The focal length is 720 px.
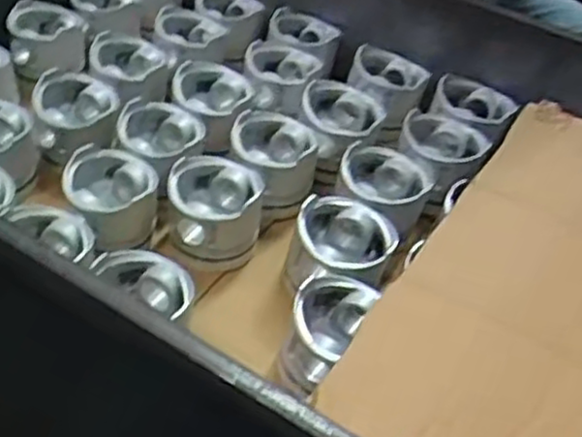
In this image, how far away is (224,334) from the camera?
779 mm

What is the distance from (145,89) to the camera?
1.06 meters

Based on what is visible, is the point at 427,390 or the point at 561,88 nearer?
the point at 427,390

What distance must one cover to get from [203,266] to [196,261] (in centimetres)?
1.1

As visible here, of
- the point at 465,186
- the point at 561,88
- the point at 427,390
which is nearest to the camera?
the point at 427,390

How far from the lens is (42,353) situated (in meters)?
0.85

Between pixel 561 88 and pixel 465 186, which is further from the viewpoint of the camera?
pixel 561 88

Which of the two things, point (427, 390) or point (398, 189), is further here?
point (398, 189)

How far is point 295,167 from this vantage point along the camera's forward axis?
872 mm

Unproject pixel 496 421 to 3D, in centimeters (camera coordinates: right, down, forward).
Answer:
(17.4, 17.8, 64.7)

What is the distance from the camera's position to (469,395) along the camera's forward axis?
654 mm

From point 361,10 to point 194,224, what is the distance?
0.51 metres

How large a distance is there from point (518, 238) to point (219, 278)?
12.52 inches

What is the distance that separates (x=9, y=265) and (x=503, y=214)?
51.9 cm

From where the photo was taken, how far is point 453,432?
640 millimetres

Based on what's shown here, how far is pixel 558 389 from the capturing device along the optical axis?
2.204 ft

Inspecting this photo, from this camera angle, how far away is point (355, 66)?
1066 mm

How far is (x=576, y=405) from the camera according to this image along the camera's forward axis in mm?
664

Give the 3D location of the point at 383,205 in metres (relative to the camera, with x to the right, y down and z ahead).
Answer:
(0.098, -0.012, 0.834)

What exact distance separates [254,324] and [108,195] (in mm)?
235

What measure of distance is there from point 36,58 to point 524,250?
669 millimetres

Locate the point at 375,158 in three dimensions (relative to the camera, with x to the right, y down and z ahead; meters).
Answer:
(0.096, -0.070, 0.907)

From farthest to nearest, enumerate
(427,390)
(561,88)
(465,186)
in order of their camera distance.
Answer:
(561,88) > (465,186) > (427,390)
